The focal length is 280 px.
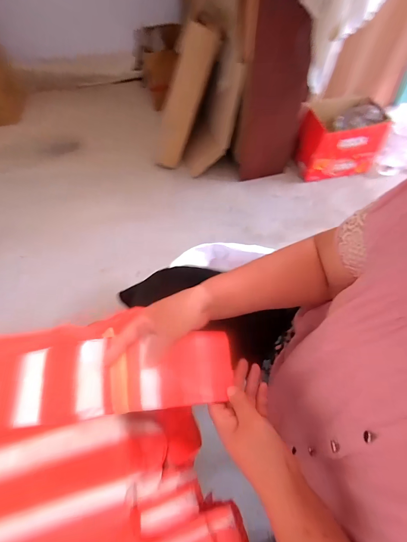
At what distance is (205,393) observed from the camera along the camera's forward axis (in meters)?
0.375

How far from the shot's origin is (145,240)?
1.338 meters

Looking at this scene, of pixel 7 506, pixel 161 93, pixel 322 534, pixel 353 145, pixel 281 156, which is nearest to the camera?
pixel 322 534

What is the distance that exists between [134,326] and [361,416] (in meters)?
0.278

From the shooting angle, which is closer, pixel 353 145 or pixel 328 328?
pixel 328 328

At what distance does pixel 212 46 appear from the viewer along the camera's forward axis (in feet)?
3.603

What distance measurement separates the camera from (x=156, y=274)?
2.079 feet

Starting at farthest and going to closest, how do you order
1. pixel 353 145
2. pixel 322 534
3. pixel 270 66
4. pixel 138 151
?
pixel 138 151, pixel 353 145, pixel 270 66, pixel 322 534

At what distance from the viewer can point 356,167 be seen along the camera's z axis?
135.6cm

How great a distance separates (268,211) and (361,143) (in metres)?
0.483

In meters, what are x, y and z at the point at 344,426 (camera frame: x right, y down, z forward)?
(0.149, 0.165, 0.293)

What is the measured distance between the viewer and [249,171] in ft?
4.808

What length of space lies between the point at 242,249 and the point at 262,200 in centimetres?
54.6

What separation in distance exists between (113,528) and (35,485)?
11.4 cm

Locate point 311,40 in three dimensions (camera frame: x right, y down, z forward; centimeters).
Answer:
(39.8, -84.6, 101.8)

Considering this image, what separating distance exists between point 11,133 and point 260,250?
167.3 cm

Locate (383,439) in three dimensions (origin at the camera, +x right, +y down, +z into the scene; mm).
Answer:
(160, 150, 247)

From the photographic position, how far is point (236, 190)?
135.8cm

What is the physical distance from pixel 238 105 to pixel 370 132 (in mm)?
581

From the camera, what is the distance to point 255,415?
34.4cm

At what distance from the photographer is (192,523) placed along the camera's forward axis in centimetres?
35.6

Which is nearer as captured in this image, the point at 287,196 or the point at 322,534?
the point at 322,534

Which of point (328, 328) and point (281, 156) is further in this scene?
point (281, 156)
